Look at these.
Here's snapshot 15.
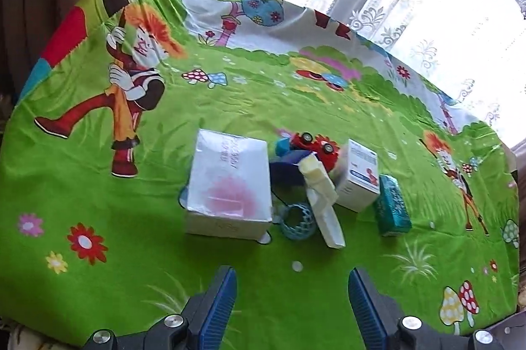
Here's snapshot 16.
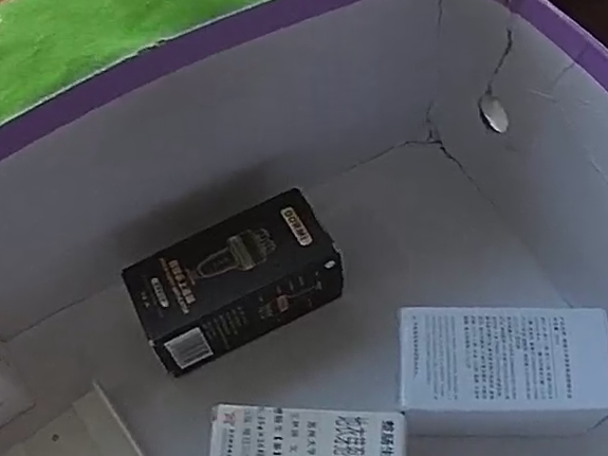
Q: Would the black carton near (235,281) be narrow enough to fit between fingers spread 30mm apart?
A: no
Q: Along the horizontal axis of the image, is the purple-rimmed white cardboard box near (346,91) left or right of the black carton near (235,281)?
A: right
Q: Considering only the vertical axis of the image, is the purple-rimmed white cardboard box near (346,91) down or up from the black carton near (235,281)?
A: up
